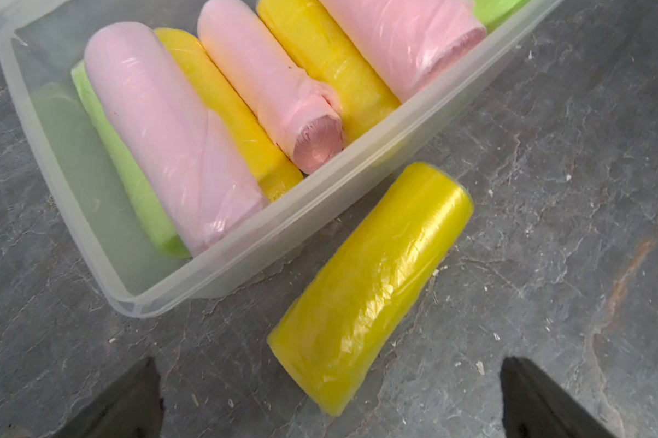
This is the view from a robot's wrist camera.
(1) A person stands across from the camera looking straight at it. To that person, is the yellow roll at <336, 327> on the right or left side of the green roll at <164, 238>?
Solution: Left.
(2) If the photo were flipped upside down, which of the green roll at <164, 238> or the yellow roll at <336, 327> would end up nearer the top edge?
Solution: The yellow roll.
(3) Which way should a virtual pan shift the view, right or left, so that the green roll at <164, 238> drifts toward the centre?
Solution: Left.
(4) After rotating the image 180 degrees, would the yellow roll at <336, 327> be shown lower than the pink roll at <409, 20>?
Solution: No.
